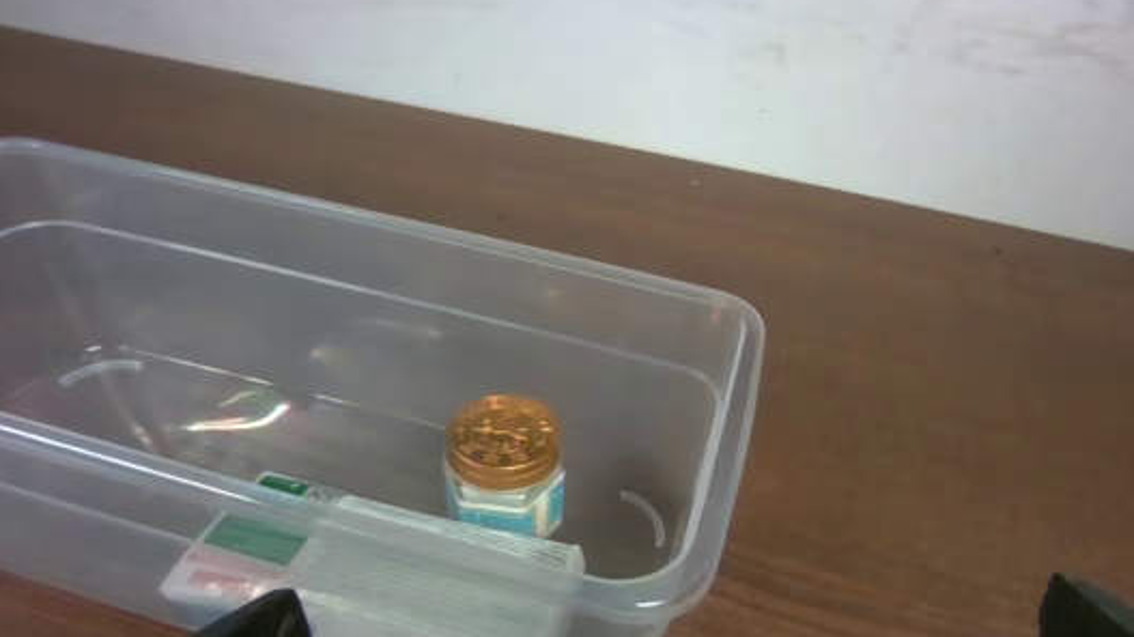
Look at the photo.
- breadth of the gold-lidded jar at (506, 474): 4 cm
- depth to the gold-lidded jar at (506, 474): 23 cm
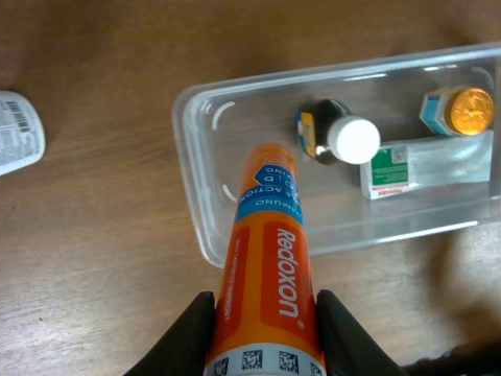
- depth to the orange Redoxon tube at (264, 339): 7 cm
